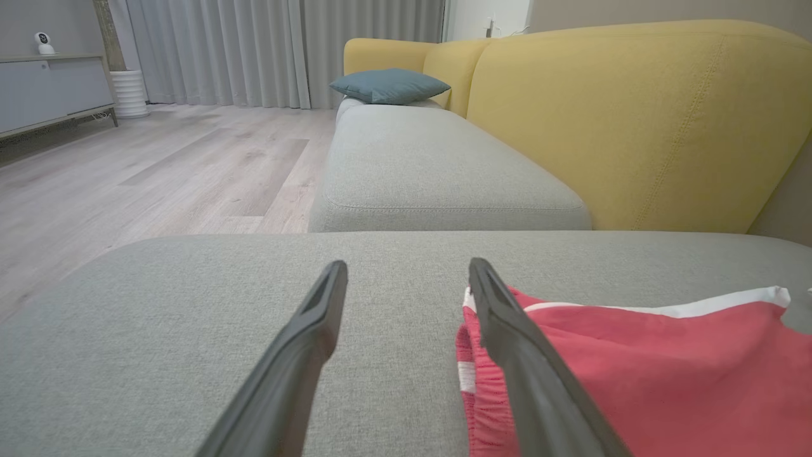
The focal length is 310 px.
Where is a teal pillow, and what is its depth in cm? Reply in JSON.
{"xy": [396, 86], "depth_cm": 150.9}
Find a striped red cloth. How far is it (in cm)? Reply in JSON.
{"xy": [692, 370], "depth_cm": 17.4}
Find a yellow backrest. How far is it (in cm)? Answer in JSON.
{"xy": [655, 110], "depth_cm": 52.5}
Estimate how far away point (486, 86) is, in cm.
126.4
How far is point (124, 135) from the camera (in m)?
2.053
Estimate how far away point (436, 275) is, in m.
0.303
